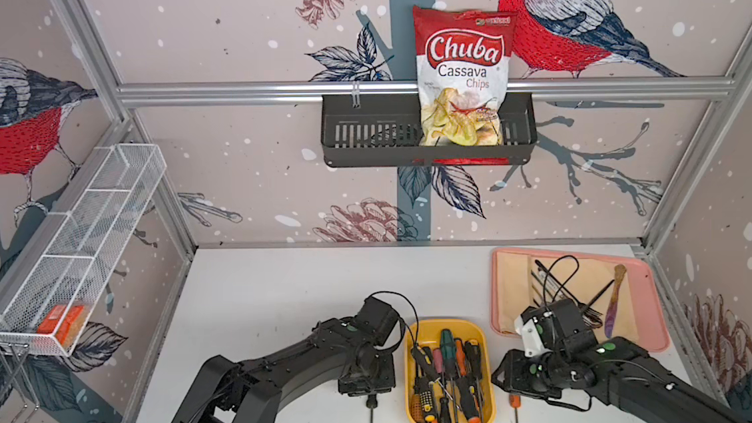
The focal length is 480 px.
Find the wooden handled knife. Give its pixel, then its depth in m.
(621, 269), 1.164 m
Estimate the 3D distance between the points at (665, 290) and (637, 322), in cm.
20.3
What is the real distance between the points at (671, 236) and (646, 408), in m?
0.801
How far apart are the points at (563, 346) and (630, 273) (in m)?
0.605
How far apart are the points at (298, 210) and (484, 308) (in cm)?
52.0
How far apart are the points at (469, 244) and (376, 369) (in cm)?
55.7
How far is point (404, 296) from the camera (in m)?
0.816
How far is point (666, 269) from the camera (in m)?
1.227
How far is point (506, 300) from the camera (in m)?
1.110
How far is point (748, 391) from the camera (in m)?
0.949
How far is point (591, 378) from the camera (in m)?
0.613
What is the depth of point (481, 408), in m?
0.920
